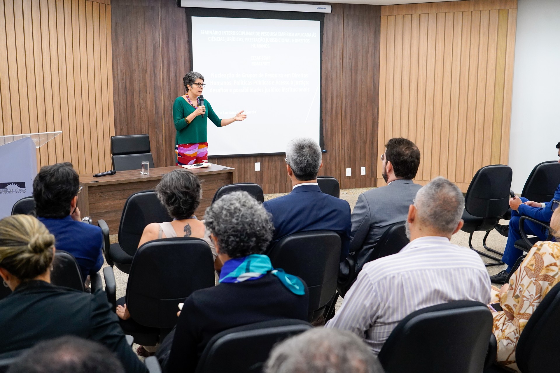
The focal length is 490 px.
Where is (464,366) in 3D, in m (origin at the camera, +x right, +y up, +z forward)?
(0.55, -0.54, 1.45)

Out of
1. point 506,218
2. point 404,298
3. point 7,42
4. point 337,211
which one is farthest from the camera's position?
point 7,42

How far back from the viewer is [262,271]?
1.43 metres

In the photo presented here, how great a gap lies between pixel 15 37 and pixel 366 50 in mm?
4657

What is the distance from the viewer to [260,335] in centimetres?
120

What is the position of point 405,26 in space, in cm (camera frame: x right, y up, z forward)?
(186, 237, 717)

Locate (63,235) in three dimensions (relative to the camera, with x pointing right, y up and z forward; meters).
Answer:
(-0.95, -0.22, 2.12)

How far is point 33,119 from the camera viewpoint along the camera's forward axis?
559 centimetres

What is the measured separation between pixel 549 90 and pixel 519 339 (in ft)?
19.5

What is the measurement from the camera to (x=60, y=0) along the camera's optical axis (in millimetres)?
5574

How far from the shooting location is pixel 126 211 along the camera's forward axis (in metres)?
3.07

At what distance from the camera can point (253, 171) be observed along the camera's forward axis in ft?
23.5

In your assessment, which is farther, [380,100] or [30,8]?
[380,100]

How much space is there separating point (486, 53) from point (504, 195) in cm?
362

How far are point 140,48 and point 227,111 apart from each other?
142cm

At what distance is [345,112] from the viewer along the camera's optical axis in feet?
24.2

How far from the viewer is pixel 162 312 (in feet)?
7.08

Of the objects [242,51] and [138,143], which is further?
[242,51]

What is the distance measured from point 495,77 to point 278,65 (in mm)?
3070

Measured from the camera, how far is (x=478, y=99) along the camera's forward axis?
6.98m

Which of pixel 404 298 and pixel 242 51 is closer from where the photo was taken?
pixel 404 298

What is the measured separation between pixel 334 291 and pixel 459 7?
5726 mm

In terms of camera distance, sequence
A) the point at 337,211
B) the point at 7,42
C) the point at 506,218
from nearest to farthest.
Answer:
the point at 337,211 < the point at 506,218 < the point at 7,42
